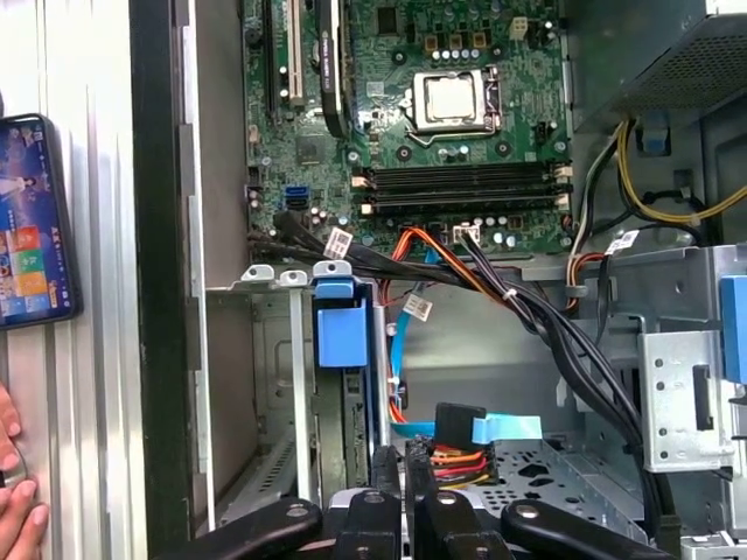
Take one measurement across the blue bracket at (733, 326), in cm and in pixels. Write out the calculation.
Actual size ≈ 4.5 cm
Opposite edges: (733, 275), (733, 382)
Size in pixels = 382 - 275 = 107 px
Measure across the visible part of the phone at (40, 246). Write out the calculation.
Actual size ≈ 16.4 cm
Opposite edges: (40, 116), (40, 322)
Size in pixels = 322 - 116 = 206 px
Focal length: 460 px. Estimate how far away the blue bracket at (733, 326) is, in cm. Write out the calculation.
Depth = focal length * actual size / size in pixels = 460 * 4.5 / 107 = 19.3 cm
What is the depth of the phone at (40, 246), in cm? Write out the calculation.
Depth = focal length * actual size / size in pixels = 460 * 16.4 / 206 = 36.6 cm
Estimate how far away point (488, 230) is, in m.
0.347
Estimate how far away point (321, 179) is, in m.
0.350
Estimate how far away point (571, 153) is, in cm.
35.4
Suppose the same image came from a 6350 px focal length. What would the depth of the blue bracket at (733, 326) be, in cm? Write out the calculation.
Depth = focal length * actual size / size in pixels = 6350 * 4.5 / 107 = 267.1 cm
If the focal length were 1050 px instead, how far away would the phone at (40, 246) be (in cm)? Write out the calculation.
Depth = focal length * actual size / size in pixels = 1050 * 16.4 / 206 = 83.6 cm
